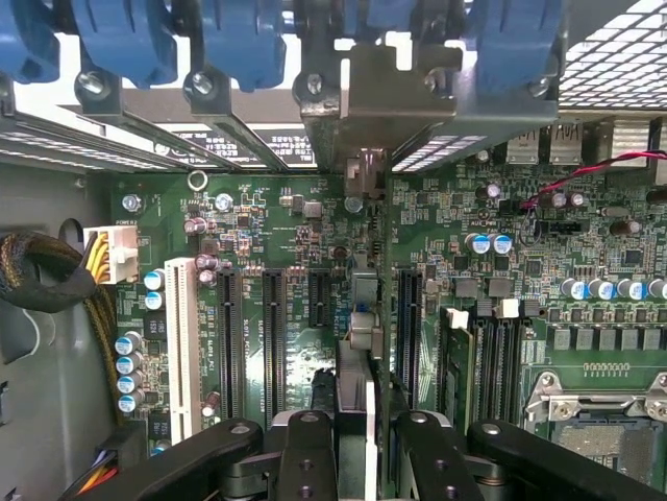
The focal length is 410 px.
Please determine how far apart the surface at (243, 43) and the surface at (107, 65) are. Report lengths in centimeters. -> Around 2.3 centimeters
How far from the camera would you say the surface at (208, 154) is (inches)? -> Around 5.6 inches
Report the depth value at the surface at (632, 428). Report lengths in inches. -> Around 7.6 inches
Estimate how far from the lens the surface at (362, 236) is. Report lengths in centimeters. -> Around 18.6 centimeters
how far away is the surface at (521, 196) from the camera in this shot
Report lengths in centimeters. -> Around 18.4 centimeters
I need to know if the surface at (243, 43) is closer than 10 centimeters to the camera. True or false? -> True
